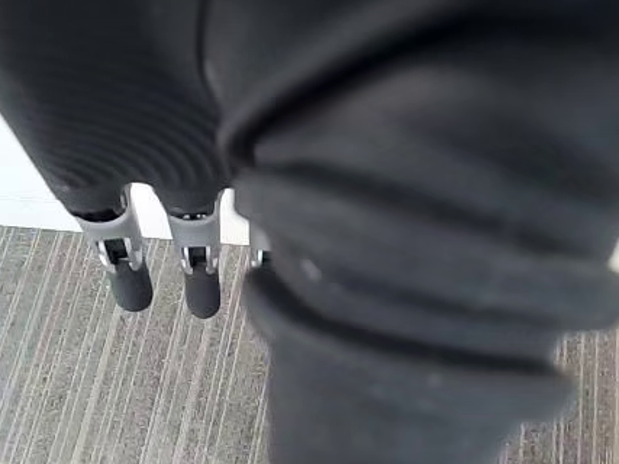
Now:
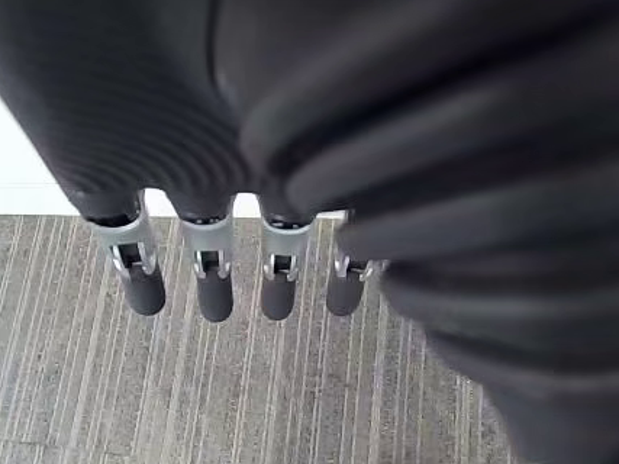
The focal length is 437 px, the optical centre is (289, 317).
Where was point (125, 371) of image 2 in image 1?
[132, 402]
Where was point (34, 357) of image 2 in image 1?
[39, 379]
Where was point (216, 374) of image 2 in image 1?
[229, 413]
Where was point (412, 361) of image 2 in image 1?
hidden
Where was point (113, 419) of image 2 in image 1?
[116, 453]
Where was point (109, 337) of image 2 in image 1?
[119, 363]
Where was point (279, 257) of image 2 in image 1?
moved
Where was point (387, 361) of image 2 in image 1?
hidden
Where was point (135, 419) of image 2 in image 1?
[139, 455]
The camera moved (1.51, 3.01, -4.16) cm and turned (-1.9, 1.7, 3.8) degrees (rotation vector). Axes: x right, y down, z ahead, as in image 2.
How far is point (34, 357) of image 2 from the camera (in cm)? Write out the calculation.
In image 1: (39, 379)
Lens distortion: small
Corrected for the turn = (39, 379) rotated by (1.9, -1.7, -3.8) degrees = (27, 382)
Disparity in y = 382 − 357 = 25 px
Pixels from centre = 382 − 317 = 65 px
Depth = (focal length × move down − pixels from centre × move ahead) / disparity = (437 × 3.01 − 65 × (-4.16)) / 25 = (1315.37 − (-270.4)) / 25 = 1585.77 / 25 = 63.4 cm
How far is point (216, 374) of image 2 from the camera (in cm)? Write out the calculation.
In image 1: (229, 413)
Lens distortion: small
Corrected for the turn = (229, 413) rotated by (1.9, -1.7, -3.8) degrees = (222, 402)
Disparity in y = 402 − 374 = 28 px
Pixels from centre = 402 − 317 = 85 px
Depth = (focal length × move down − pixels from centre × move ahead) / disparity = (437 × 3.01 − 85 × (-4.16)) / 28 = (1315.37 − (-353.6)) / 28 = 1668.97 / 28 = 59.6 cm
